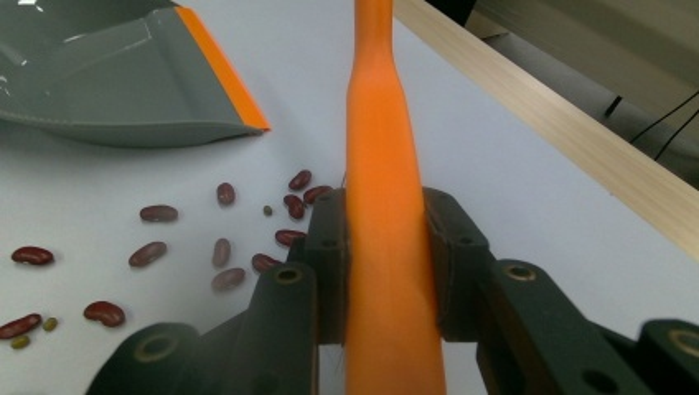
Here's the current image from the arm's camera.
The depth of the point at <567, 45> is 120 cm.
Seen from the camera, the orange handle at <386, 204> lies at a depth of 9 cm.
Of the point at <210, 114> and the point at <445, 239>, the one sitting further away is the point at <210, 114>.
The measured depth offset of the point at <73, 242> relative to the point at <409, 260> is 8 cm.
